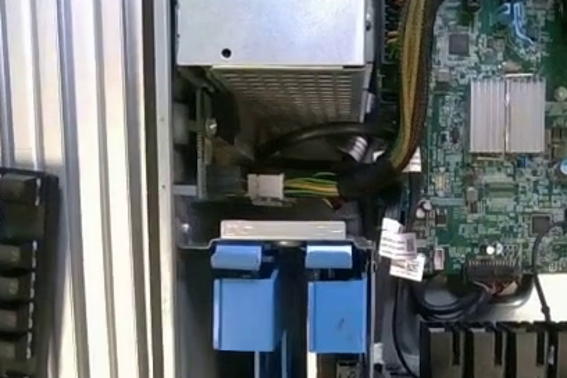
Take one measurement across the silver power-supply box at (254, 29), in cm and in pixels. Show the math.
Real size: about 6.4 cm
Opposite edges: (177, 29), (371, 29)
Size in pixels = 371 - 177 = 194 px
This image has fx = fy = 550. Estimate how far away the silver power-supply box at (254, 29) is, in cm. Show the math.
Depth = focal length * real size / size in pixels = 550 * 6.4 / 194 = 18.1 cm
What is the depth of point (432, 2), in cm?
24.3
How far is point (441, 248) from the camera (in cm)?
33.4
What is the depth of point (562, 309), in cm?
35.0
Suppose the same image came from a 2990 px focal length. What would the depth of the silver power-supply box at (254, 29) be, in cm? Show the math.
Depth = focal length * real size / size in pixels = 2990 * 6.4 / 194 = 98.6 cm
